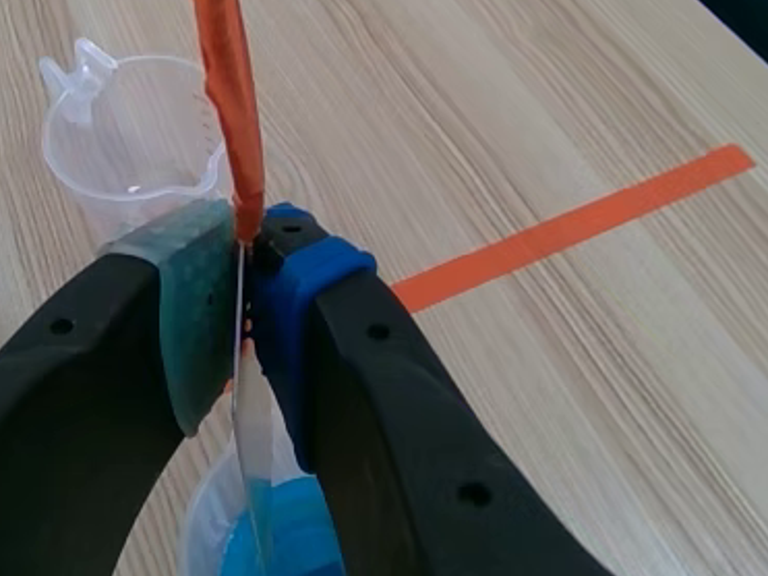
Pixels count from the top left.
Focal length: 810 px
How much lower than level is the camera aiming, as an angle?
61°
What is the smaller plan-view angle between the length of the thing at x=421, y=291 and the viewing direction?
61°
